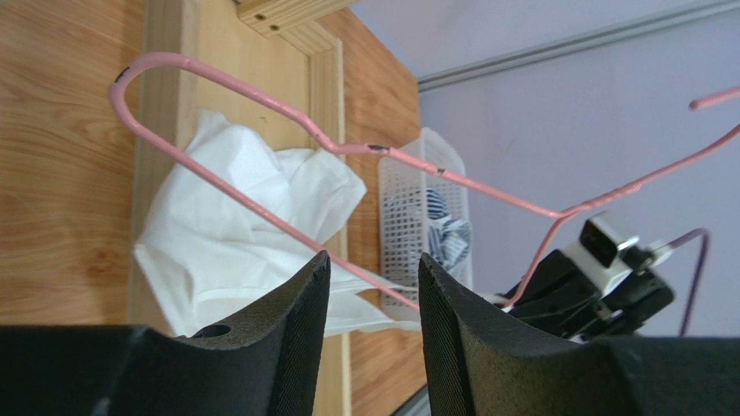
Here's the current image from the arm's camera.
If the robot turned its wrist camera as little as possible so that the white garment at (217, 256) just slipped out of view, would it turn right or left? right
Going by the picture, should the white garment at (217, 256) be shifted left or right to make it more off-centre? left
